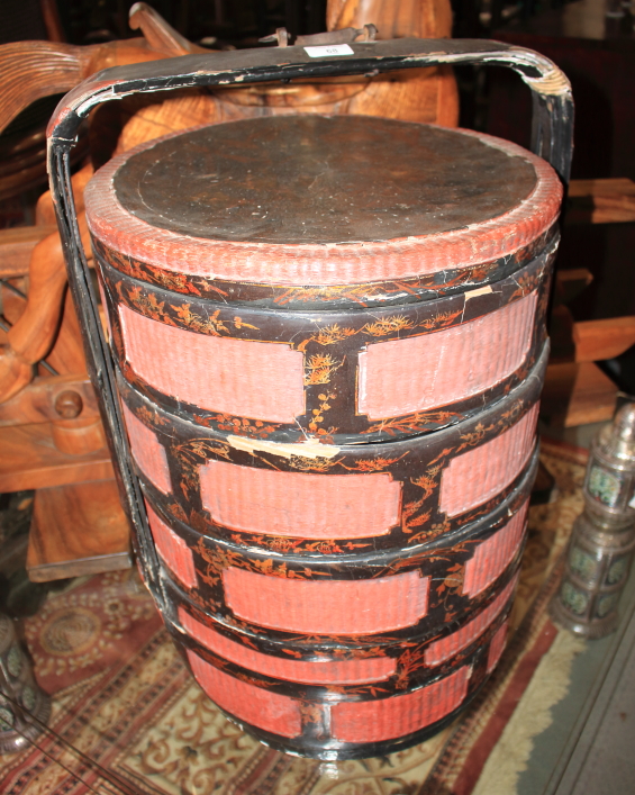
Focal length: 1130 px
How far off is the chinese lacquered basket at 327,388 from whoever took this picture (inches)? Looks like 32.4 inches.
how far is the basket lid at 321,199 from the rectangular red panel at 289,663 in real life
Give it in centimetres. Best guess: 40.2 centimetres.
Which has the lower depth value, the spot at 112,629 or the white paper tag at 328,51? The white paper tag at 328,51 is the nearer one.
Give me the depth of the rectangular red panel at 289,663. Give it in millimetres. About 986 millimetres from the camera.
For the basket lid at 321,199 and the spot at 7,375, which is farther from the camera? The spot at 7,375, I'd say.
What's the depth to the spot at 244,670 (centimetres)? Depth: 101.9 centimetres.
